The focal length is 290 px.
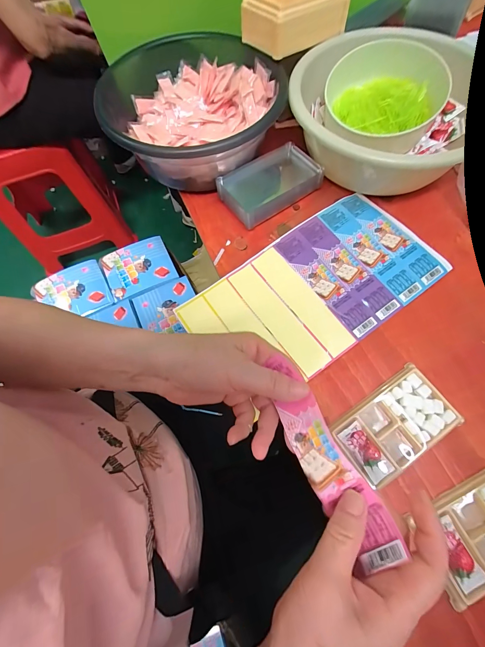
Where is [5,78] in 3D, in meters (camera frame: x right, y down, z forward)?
(-0.538, -0.557, 0.677)

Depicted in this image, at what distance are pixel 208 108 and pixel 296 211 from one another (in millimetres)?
232

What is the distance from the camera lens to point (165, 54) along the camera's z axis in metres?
0.460

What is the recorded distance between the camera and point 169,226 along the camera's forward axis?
131.3 centimetres

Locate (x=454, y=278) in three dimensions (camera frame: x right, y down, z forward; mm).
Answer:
(280, -59, 385)

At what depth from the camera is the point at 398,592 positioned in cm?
17.2

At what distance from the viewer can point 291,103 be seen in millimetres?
401

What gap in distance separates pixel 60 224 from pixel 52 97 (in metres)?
0.709

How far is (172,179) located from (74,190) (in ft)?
2.380

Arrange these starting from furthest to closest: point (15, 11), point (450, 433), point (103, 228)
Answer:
point (103, 228) > point (15, 11) > point (450, 433)

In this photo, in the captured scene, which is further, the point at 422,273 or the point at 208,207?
the point at 208,207

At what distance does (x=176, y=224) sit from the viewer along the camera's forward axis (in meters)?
1.308

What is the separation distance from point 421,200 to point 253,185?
0.254m

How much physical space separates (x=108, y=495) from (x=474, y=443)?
0.367 metres

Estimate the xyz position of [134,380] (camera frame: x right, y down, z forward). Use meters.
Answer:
(-0.092, 0.049, 0.251)

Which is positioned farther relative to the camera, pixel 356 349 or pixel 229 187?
pixel 229 187

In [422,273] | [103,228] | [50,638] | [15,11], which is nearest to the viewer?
[50,638]

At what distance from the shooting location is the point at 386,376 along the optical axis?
1.137ft

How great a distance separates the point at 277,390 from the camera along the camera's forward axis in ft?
0.743

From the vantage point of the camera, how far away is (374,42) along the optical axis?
1.409 ft

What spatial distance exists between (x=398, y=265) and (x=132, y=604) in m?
0.447

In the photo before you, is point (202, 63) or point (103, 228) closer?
point (202, 63)

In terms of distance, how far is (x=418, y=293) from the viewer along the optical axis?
0.380m
